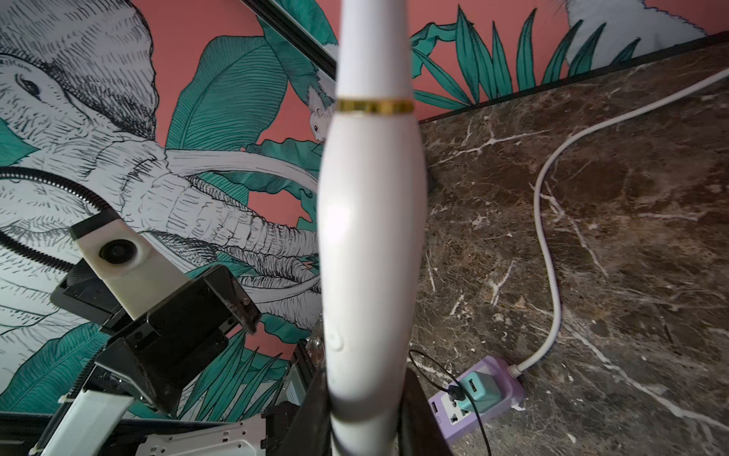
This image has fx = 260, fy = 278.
Which has the lower depth value, the teal charger at x=479, y=388 or the spot at pixel x=434, y=22? Tell me briefly. The teal charger at x=479, y=388, it seems.
How far into the scene is the spot at pixel x=566, y=238, counting from the camera (millimeters)? Answer in a sentence. I'd say 339 millimeters.
Tell me if the strip at x=507, y=384 is farther away than the spot at pixel x=385, y=413. Yes
Assess if the spot at pixel x=660, y=316 is at a larger distance from the camera than the spot at pixel x=432, y=350. No
Which of these two is further from the camera: the spot at pixel x=573, y=413, the spot at pixel x=438, y=331? Tell me briefly. the spot at pixel x=438, y=331
